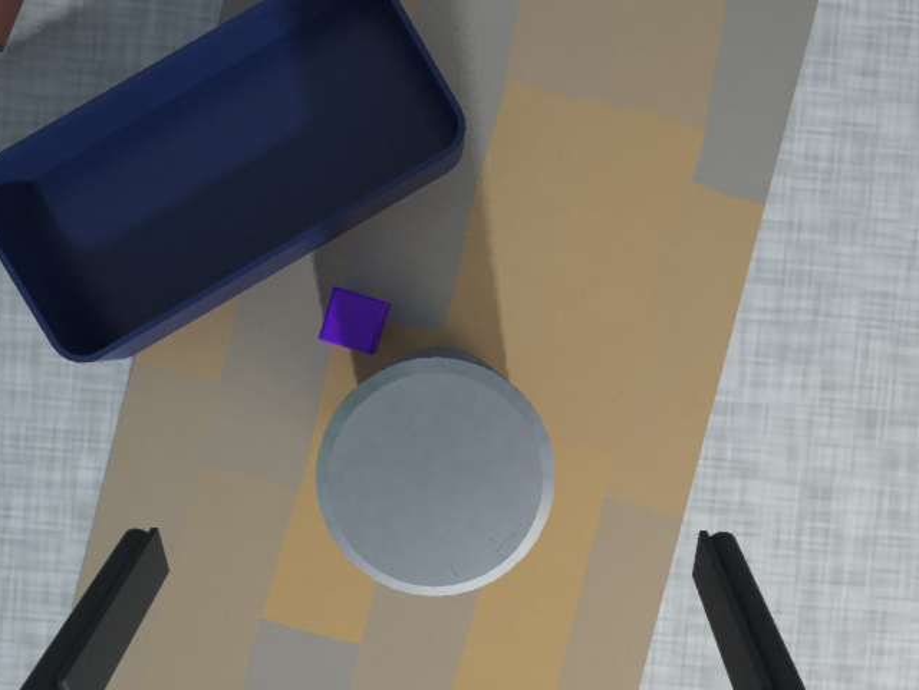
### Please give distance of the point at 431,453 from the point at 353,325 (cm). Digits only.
11.0

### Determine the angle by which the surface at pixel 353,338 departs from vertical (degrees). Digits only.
89

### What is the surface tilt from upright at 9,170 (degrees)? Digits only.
0

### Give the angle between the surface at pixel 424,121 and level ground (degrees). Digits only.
0

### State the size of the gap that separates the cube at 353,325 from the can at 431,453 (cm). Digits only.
0.8

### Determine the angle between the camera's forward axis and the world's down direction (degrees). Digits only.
2

